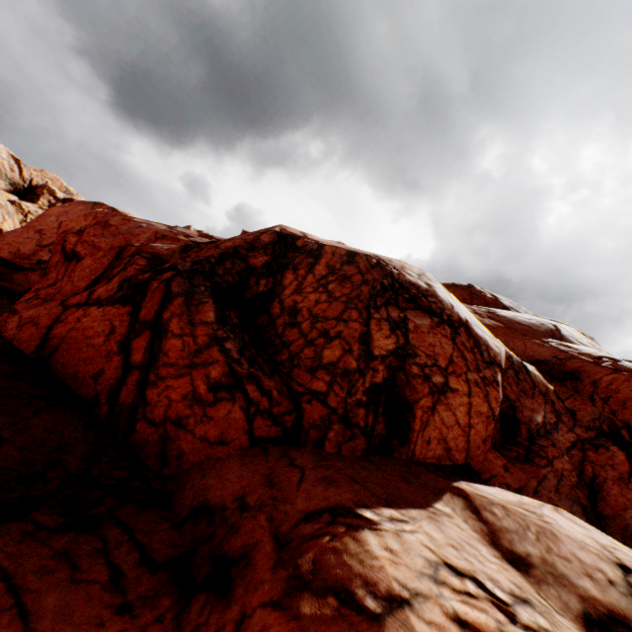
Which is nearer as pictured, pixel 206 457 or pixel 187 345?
pixel 206 457

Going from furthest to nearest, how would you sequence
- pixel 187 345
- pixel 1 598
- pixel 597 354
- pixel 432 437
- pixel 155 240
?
pixel 597 354 > pixel 155 240 > pixel 432 437 > pixel 187 345 > pixel 1 598

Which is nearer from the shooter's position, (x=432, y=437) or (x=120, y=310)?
(x=432, y=437)

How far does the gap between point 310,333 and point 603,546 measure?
755 cm

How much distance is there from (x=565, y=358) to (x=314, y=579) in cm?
1594

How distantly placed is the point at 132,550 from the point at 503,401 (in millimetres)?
11034

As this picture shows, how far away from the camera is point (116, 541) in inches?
205

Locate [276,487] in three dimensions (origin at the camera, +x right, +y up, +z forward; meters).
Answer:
(-0.76, -3.35, 6.18)

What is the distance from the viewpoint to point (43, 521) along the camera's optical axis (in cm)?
501

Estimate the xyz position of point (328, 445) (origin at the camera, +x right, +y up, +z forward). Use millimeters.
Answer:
(287, -3024, 7359)

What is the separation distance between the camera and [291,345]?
870 cm

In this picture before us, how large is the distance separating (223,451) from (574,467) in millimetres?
11905

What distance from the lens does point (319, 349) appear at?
27.1ft

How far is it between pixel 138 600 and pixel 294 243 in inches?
347

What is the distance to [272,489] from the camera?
6137 mm

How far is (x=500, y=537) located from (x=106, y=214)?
51.4 feet

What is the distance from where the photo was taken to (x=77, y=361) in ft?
29.3

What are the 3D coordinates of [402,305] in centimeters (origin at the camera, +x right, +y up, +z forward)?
(249, 30, 909)

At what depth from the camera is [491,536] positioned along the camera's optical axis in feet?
20.2

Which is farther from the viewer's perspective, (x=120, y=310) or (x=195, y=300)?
(x=120, y=310)

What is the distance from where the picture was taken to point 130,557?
512 centimetres

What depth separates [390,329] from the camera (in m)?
8.57

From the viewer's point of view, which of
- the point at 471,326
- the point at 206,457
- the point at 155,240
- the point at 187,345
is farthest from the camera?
the point at 155,240
